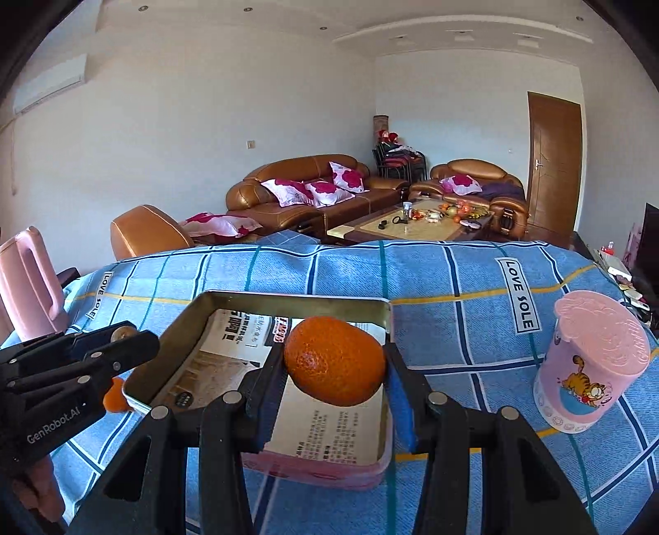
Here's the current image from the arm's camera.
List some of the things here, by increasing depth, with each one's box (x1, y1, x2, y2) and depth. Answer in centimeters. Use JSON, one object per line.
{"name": "newspaper", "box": [152, 310, 386, 465], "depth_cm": 24.3}
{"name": "floral pillow", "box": [180, 212, 262, 244], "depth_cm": 131.7}
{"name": "coffee table", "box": [327, 198, 492, 245], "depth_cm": 150.6}
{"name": "floral pillow", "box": [262, 179, 322, 207], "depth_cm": 211.6}
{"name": "brown leather sofa", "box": [226, 154, 408, 238], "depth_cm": 219.1}
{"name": "brown leather sofa", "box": [409, 159, 528, 240], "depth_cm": 228.6}
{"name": "floral pillow", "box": [305, 181, 355, 206], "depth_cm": 237.5}
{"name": "floral pillow", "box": [440, 174, 482, 195], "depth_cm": 274.0}
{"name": "floral pillow", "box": [330, 162, 367, 193], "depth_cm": 283.8}

